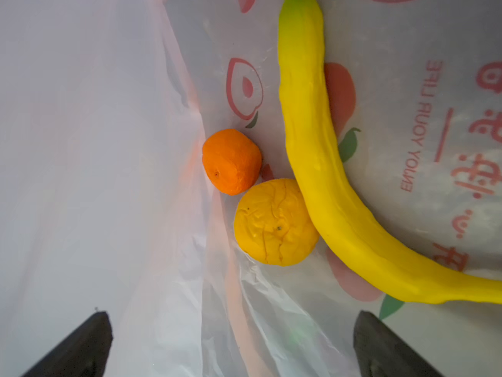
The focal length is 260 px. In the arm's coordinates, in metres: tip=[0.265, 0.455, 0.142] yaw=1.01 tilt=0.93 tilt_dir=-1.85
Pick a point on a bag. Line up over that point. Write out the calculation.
Bag: pixel (458, 75)
Going straight down, the gripper lands at: (394, 180)
Offset right in the picture: about 0.005 m
Offset up in the picture: about 0.060 m
Picture right, in the arm's axes = (cos(yaw), sin(yaw)) = (cos(1.01), sin(1.01)) = (0.532, 0.847)
Picture up, in the arm's axes = (-sin(yaw), cos(yaw)) = (-0.847, 0.532)
Move = offset right * picture right + offset up * picture up = 0.005 * (0.532, 0.847) + 0.060 * (-0.847, 0.532) = (-0.048, 0.036) m
New position = tip + move = (0.265, 0.455) + (-0.048, 0.036) = (0.217, 0.491) m
Length of the move = sqrt((-0.048)^2 + 0.036^2) = 0.060 m
Lined up to begin with (within 0.02 m)? 0.060 >= 0.02, so no
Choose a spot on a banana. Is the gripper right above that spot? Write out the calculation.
Banana: pixel (309, 147)
Going straight down, the gripper lands at: (394, 180)
Offset right in the picture: about -0.041 m
Offset up in the picture: about 0.013 m
Picture right, in the arm's axes = (cos(yaw), sin(yaw)) = (cos(1.01), sin(1.01)) = (0.532, 0.847)
Picture up, in the arm's axes = (-sin(yaw), cos(yaw)) = (-0.847, 0.532)
Move = offset right * picture right + offset up * picture up = -0.041 * (0.532, 0.847) + 0.013 * (-0.847, 0.532) = (-0.033, -0.028) m
New position = tip + move = (0.265, 0.455) + (-0.033, -0.028) = (0.232, 0.427) m
Length of the move = sqrt((-0.033)^2 + (-0.028)^2) = 0.043 m
Lined up (within 0.02 m)? 0.043 >= 0.02, so no
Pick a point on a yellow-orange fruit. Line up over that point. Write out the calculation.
Yellow-orange fruit: pixel (276, 221)
Going straight down, the gripper lands at: (394, 180)
Offset right in the picture: about -0.046 m
Offset up in the picture: about -0.045 m
Picture right, in the arm's axes = (cos(yaw), sin(yaw)) = (cos(1.01), sin(1.01)) = (0.532, 0.847)
Picture up, in the arm's axes = (-sin(yaw), cos(yaw)) = (-0.847, 0.532)
Move = offset right * picture right + offset up * picture up = -0.046 * (0.532, 0.847) + (-0.045) * (-0.847, 0.532) = (0.014, -0.063) m
New position = tip + move = (0.265, 0.455) + (0.014, -0.063) = (0.279, 0.392) m
Length of the move = sqrt(0.014^2 + (-0.063)^2) = 0.065 m
Lined up to begin with (within 0.02 m)? 0.065 >= 0.02, so no
